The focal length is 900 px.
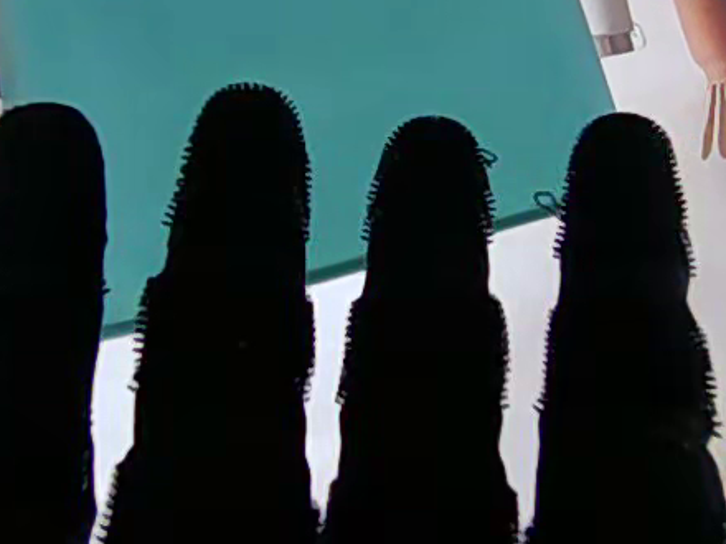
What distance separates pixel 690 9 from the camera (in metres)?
0.790

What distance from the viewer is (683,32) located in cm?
78.7

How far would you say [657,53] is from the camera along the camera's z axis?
2.552ft

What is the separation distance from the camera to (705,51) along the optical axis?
2.596 feet

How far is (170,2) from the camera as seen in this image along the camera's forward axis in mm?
295

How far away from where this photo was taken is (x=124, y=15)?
0.293 m

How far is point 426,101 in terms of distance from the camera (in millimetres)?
328

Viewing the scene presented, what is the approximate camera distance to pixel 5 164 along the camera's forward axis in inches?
4.29

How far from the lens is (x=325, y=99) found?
0.311m
